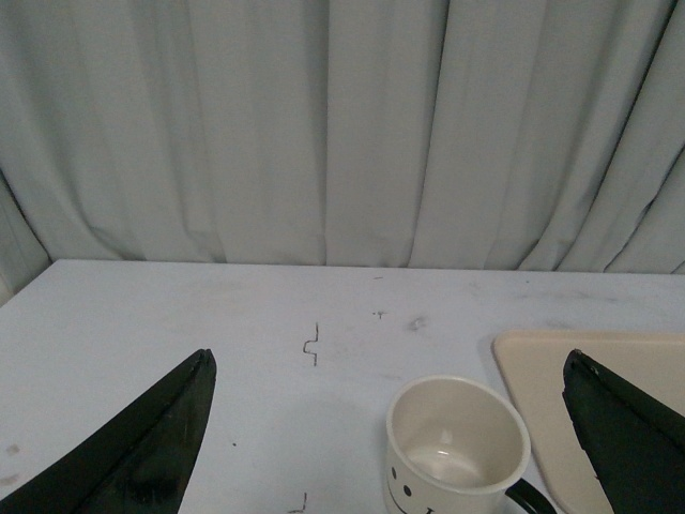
Between the spot at pixel <422, 490> and the mug at pixel <454, 451>, the one more in the foreground is the spot at pixel <422, 490>.
Between the spot at pixel <142, 423> and the spot at pixel <538, 334>, the more distant from the lens is the spot at pixel <538, 334>.
Of the two, the spot at pixel <202, 290> and the spot at pixel <363, 383>, the farther is the spot at pixel <202, 290>.
The spot at pixel <599, 136> has a depth from the camera of 0.492 m.
The spot at pixel <656, 217> appears at a camera distance of 0.549 m.
